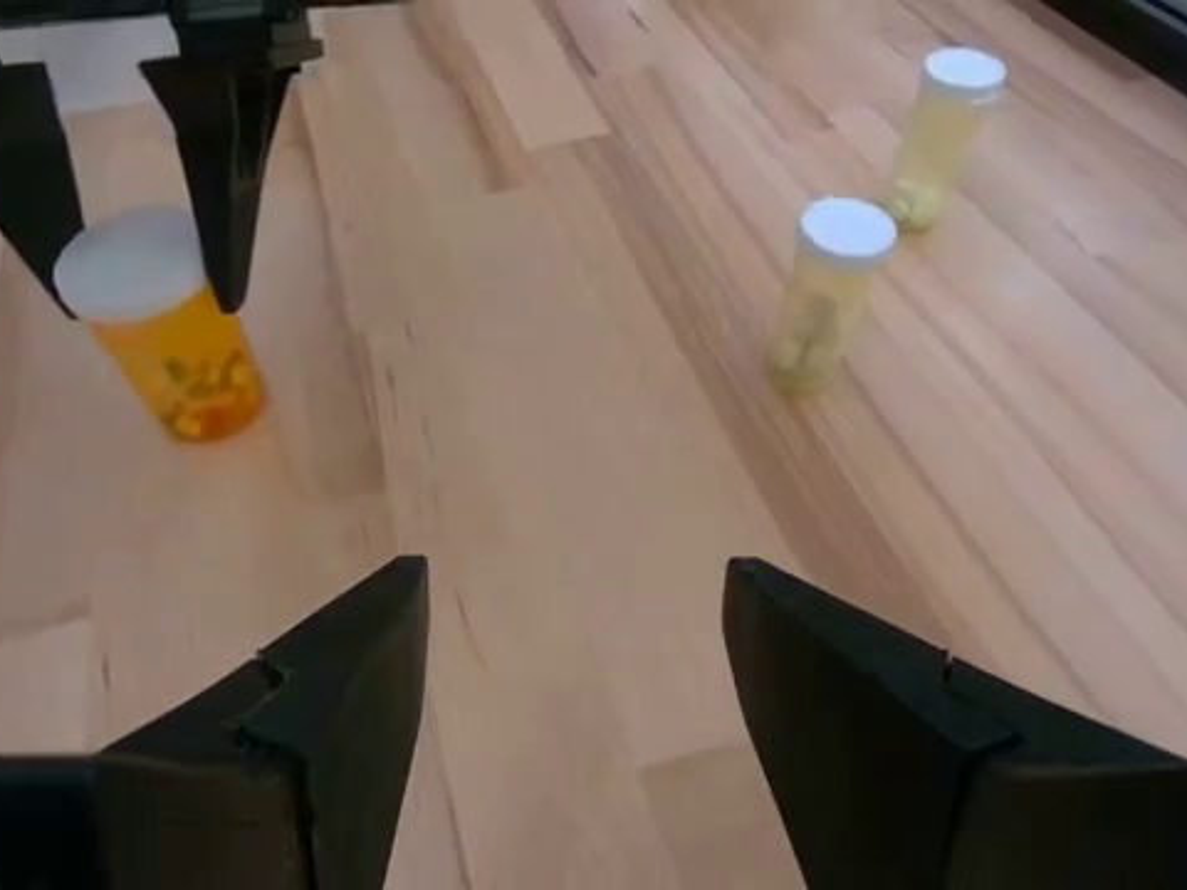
Question: In this picture, how far from the camera is the white-capped bottle at pixel column 965, row 72?
A: 0.139 meters
B: 0.071 meters
C: 0.271 meters
D: 0.036 meters
Answer: C

Question: Quick question, how long is the white-capped bottle at pixel column 965, row 72?
A: 0.137 meters
B: 0.064 meters
Answer: B

Question: Not the length, the width: how wide is the round white cap at pixel column 129, row 268?
A: 0.028 meters
B: 0.039 meters
C: 0.055 meters
Answer: B

Question: In this image, is the white-capped bottle at pixel column 965, row 72 narrower than 0.01 meters?
A: Yes
B: No
Answer: B

Question: If I'm looking through this camera, how far away is the round white cap at pixel column 129, row 268?
A: 0.226 meters
B: 0.449 meters
Answer: A

